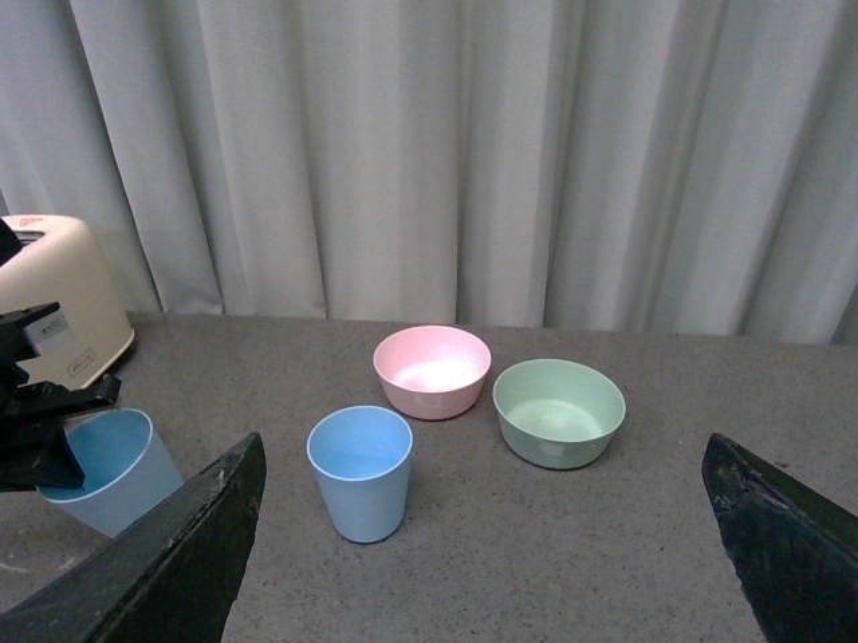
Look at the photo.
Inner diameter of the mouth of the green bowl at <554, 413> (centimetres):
12
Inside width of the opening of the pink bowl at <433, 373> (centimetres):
12
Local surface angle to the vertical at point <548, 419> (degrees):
86
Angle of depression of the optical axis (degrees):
30
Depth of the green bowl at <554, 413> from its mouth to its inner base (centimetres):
4
